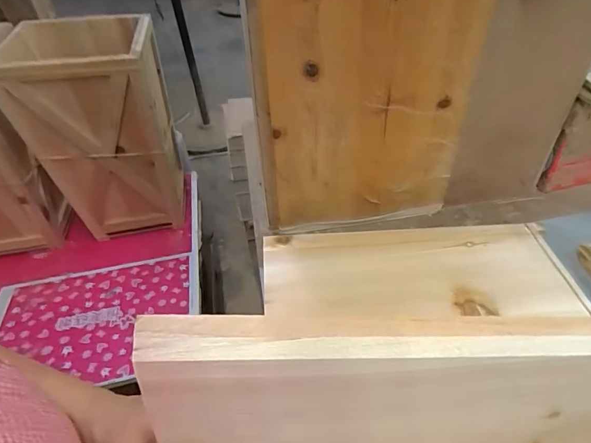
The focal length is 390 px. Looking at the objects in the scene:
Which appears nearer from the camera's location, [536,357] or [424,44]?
[536,357]

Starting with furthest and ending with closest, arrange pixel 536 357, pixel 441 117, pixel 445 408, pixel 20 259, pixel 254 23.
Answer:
pixel 20 259 > pixel 441 117 > pixel 254 23 > pixel 445 408 > pixel 536 357

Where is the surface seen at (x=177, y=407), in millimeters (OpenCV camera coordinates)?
(-73, 118, 265)

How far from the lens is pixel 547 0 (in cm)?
41.7

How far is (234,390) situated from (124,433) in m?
0.111

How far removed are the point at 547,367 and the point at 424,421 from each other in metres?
0.097

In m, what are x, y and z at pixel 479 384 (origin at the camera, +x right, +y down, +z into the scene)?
(0.129, 0.113, 0.266)

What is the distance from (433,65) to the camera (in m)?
0.464

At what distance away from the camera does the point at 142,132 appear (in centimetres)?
79.2

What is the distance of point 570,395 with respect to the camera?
0.277 metres

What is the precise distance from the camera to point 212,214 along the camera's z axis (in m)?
1.589

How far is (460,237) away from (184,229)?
676 mm

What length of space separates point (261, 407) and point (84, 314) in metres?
0.713

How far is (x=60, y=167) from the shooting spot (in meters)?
0.827

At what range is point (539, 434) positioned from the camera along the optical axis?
1.015 ft

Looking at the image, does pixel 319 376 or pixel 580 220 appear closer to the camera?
pixel 319 376

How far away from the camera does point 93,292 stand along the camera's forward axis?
2.912 feet

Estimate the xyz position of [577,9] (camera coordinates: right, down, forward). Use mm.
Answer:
(356, -268, 438)

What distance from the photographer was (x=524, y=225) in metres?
0.583

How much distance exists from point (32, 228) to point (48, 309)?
0.188m

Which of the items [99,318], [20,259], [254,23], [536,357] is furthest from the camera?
[20,259]

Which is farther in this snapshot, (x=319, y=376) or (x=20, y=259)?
(x=20, y=259)

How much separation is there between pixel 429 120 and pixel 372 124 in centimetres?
8.5
